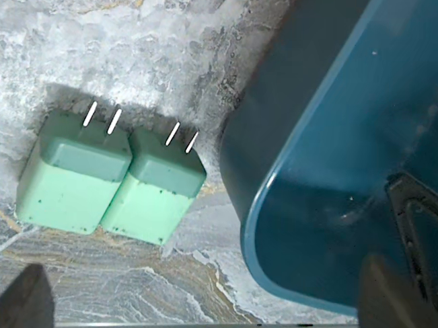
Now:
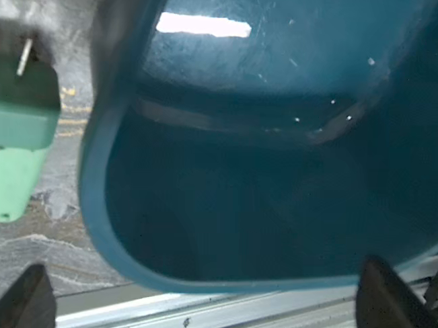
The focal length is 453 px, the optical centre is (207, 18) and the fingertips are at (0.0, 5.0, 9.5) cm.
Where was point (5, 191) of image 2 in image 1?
[166, 222]
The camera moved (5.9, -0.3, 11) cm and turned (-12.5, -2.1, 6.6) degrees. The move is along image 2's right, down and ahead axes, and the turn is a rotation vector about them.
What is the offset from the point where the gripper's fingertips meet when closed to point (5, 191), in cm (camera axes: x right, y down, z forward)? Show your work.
Match in image 1: (166, 222)
Lens distortion: small
Without the rotation = (166, 222) rotated by (12.5, 2.1, -6.6) degrees = (202, 114)
Shift in x = 202 - 5 = 197 px
Pixels from centre = 202 - 207 = -5 px
Depth = (focal length * move right - pixels from centre * move ahead) / shift = (453 * 5.9 - (-5) * 11) / 197 = (2672.7 - (-55)) / 197 = 2727.7 / 197 = 13.8 cm
Right of the camera ~ -6.2 cm
Down from the camera ~ 4.9 cm
From the fingertips = (right, down, depth) - fingertips = (-6.2, 4.9, 13.8) - (0.0, 5.0, 9.5) = (-6.2, -0.1, 4.3) cm
If I closed now, would that point be between the fingertips? no
